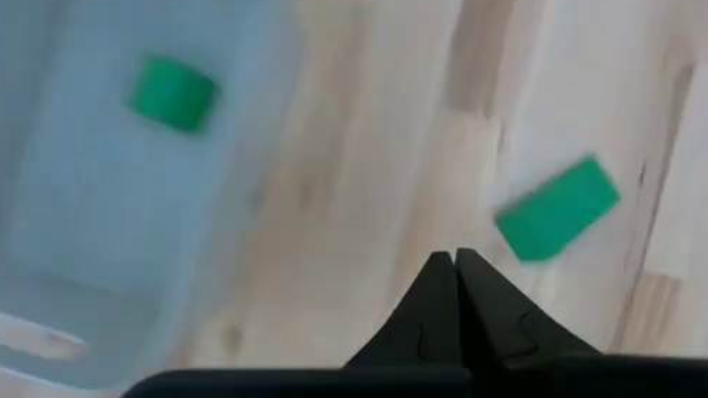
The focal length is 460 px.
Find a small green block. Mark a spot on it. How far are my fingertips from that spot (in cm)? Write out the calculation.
Where the fingertips would meet: pixel (444, 271), depth ~ 10.9 cm
Small green block: pixel (545, 219), depth ~ 23.6 cm
Ahead = object depth - fingertip depth = 23.6 - 10.9 = 12.7 cm
Right of the fingertips ~ 6.4 cm
Down from the fingertips ~ -0.5 cm
Total distance = sqrt(ahead**2 + right**2 + down**2) = sqrt(12.7**2 + 6.4**2 + (-0.5)**2) = 14.2 cm
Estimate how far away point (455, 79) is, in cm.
24.3
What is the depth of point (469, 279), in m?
0.09
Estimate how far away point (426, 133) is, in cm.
24.3
